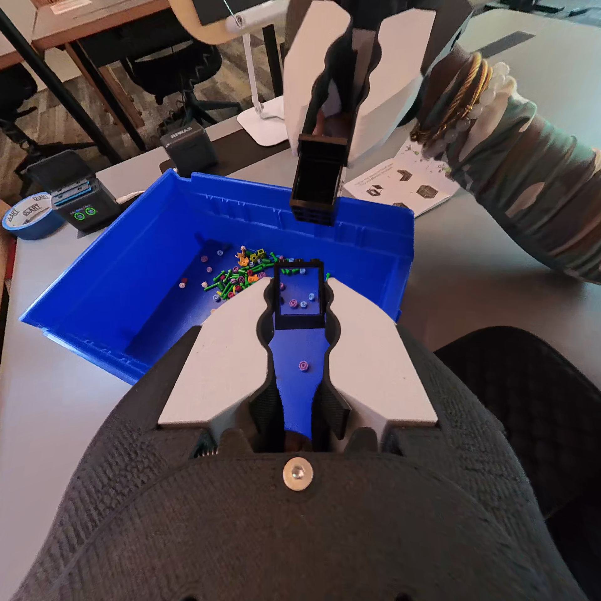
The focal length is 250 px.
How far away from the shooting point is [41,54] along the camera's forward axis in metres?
1.092

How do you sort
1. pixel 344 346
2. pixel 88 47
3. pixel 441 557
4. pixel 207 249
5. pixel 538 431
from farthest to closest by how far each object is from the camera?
pixel 88 47 > pixel 207 249 > pixel 538 431 > pixel 344 346 > pixel 441 557

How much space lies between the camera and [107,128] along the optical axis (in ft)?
7.296

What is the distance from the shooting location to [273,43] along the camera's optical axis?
158.7cm

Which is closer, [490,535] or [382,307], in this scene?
[490,535]

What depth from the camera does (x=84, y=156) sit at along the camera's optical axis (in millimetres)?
2026

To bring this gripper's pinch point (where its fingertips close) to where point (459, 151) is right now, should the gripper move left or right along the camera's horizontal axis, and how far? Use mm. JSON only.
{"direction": "right", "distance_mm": 141}

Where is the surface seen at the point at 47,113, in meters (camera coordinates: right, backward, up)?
(-2.662, -2.649, 1.965)

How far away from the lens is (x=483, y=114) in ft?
0.655

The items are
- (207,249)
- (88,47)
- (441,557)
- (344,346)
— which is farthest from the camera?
(88,47)

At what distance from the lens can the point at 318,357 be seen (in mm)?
266

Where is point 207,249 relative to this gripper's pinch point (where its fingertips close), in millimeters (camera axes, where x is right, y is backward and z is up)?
(-134, -222, 64)

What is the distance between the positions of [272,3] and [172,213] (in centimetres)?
34.2

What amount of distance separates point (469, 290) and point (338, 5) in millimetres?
269

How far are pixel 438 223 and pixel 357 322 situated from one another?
311mm

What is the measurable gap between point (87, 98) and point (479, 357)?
4041 mm

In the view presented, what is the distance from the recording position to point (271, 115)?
0.522 meters

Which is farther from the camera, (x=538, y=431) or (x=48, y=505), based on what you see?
(x=48, y=505)

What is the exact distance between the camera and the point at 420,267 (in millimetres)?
306

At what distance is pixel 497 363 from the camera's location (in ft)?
0.751

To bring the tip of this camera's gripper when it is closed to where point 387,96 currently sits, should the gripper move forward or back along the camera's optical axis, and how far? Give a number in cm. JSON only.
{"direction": "back", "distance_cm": 2.0}

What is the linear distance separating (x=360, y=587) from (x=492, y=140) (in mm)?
282

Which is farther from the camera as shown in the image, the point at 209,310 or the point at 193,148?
the point at 193,148

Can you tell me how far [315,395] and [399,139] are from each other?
0.446 metres

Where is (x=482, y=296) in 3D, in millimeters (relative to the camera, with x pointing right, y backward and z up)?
(200, -278, 4)

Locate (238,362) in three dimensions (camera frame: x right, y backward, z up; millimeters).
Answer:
(-19, -79, -19)

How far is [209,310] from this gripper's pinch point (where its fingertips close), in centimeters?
20.5
